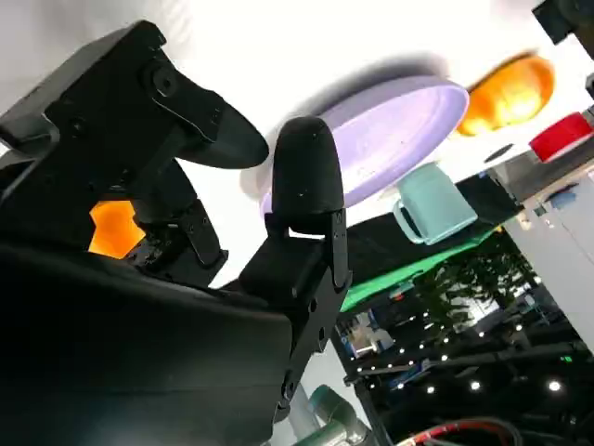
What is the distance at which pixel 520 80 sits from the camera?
31.6cm

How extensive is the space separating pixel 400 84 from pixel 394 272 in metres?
0.78

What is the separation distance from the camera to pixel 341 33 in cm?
19.6

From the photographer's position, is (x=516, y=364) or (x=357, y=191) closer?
(x=357, y=191)

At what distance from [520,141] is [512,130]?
0.393ft

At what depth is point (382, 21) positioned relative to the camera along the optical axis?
203 mm

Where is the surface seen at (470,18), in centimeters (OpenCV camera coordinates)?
(11.4, -13.8, 23.7)

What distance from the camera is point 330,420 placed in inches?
49.32

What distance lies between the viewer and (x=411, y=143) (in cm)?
36.5

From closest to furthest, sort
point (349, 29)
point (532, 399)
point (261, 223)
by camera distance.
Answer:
1. point (349, 29)
2. point (261, 223)
3. point (532, 399)

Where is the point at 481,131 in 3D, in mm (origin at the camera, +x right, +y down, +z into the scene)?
(178, -92, 350)

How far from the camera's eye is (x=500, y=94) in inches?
12.67

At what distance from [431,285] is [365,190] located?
131.58 inches

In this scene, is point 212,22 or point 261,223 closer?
point 212,22

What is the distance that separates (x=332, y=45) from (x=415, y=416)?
4486 mm

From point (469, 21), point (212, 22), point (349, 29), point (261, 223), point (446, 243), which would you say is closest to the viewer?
point (212, 22)

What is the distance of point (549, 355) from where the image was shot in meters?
3.19

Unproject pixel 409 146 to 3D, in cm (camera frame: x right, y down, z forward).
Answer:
(11.4, -8.1, 36.7)

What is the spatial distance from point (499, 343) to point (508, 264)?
0.82m

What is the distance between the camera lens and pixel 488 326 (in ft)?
11.79

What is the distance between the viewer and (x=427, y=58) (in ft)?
0.84

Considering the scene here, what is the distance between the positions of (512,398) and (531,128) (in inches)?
144.36
